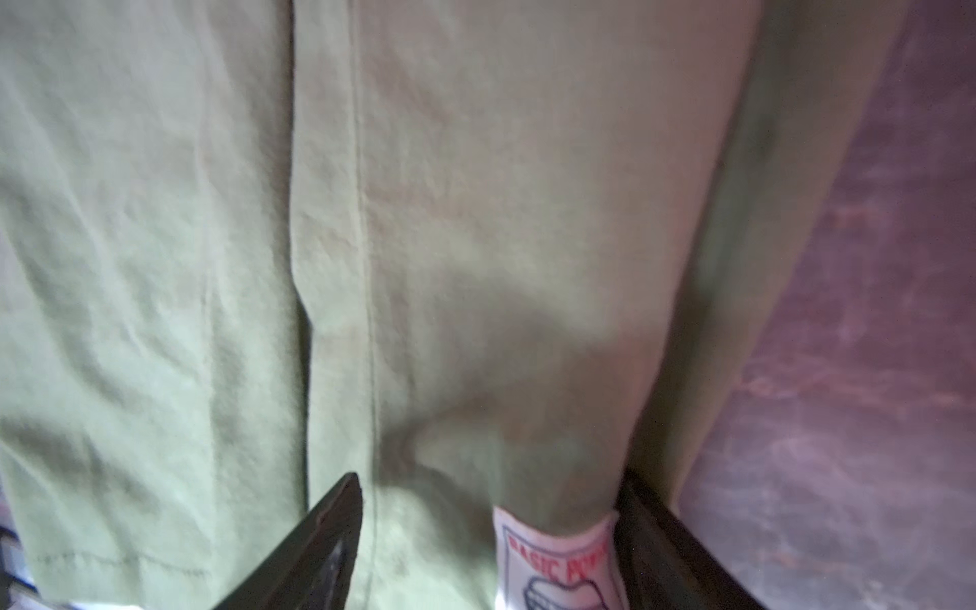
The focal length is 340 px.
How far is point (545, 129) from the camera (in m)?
0.08
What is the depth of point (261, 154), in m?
0.09
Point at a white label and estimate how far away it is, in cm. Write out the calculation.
Position in the image: (559, 559)
Edges: (497, 558), (615, 558)
Size in the image = 615 − 497 = 118 px
True size ≈ 3.0 cm
Depth = focal length × true size / size in the image = 340 × 3.0 / 118 = 8.6 cm
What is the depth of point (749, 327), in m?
0.08
